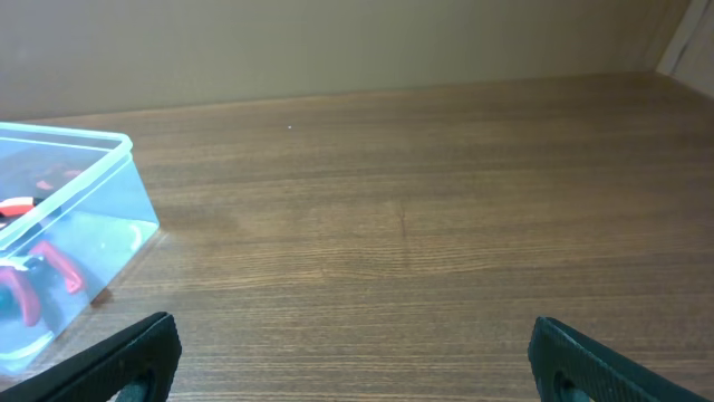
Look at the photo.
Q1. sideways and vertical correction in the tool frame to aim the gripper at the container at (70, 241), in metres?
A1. 0.217 m left and 0.072 m down.

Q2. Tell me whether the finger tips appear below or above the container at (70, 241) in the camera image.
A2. Below.

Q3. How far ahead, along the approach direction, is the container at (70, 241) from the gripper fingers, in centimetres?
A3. 16.2 cm.

